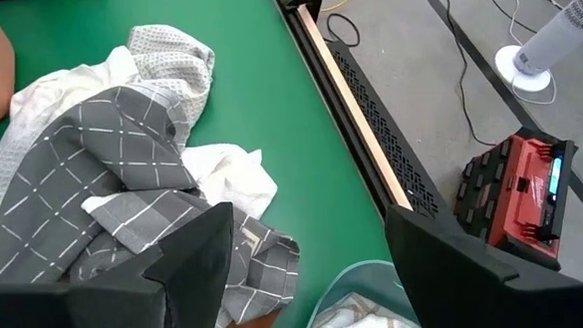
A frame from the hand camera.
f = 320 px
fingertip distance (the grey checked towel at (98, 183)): 28.4 centimetres
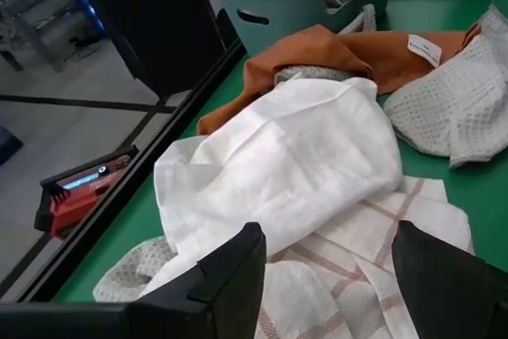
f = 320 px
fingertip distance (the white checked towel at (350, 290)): 11.3 centimetres
